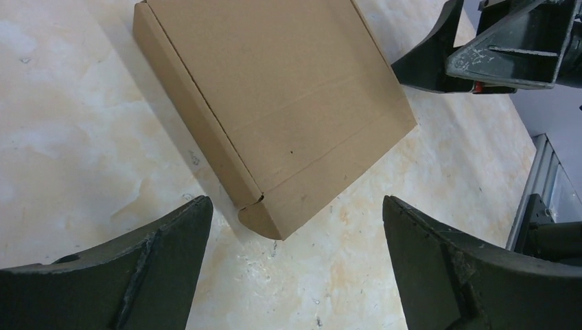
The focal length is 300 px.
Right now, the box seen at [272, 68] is 10.3 cm from the gripper tips.
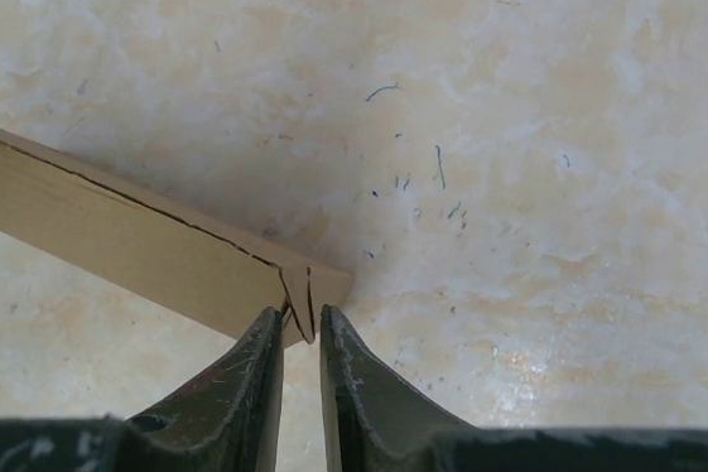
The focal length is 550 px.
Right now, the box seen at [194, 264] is 4.7 cm from the gripper tips.
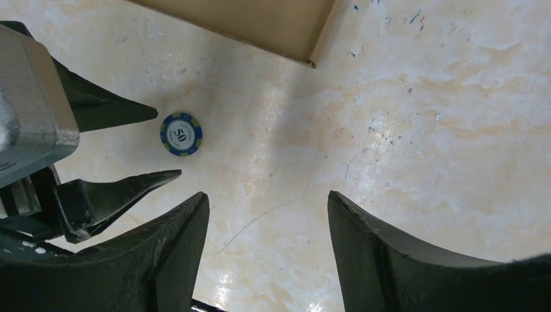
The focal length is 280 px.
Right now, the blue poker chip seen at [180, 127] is 14.0 cm from the gripper tips.
